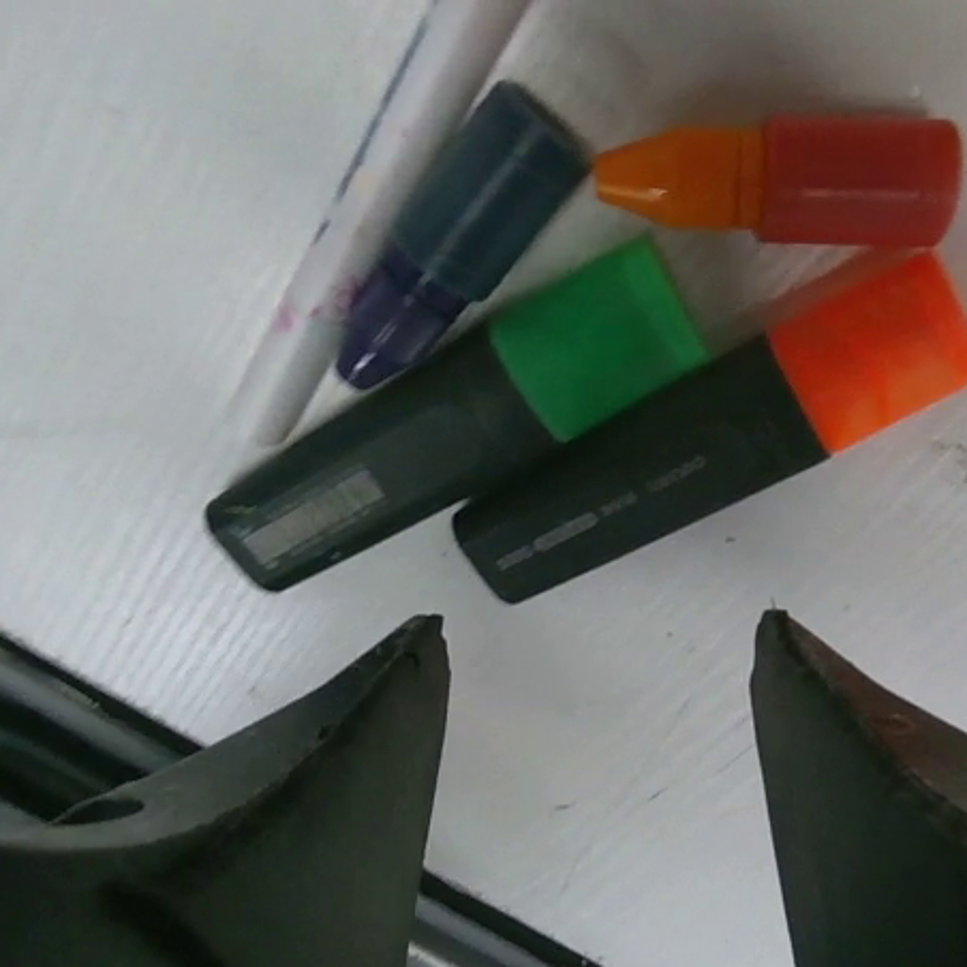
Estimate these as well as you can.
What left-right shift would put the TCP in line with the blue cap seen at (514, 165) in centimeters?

Left: 1.3 cm.

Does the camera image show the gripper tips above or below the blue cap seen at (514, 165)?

Below.

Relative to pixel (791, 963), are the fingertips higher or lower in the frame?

Higher.

